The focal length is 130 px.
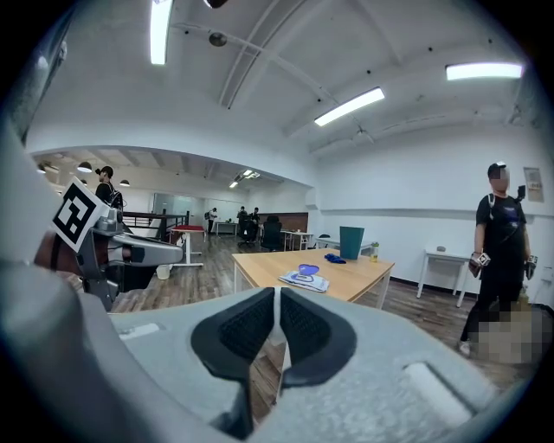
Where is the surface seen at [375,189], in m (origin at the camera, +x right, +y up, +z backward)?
(2.059, 0.699, -2.425)

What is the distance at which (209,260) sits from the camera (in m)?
2.765

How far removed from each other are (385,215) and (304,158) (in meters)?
2.498

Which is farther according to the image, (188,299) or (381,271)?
(188,299)

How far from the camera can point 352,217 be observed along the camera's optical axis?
9.617 feet

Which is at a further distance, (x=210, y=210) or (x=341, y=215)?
(x=210, y=210)

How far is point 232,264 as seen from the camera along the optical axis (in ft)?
8.978

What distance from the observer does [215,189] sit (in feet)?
18.736

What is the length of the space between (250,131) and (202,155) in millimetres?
1165

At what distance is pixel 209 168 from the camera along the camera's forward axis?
4902mm

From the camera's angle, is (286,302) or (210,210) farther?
(210,210)

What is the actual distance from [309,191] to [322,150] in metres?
1.255

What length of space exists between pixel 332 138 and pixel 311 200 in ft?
5.841

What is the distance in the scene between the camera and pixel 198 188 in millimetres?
5299

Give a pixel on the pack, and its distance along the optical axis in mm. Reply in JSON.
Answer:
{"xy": [305, 278], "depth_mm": 561}

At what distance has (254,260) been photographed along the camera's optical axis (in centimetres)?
85.3

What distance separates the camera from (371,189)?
8.160 ft

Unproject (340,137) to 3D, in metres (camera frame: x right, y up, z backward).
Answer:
(1.475, 2.050, -2.695)
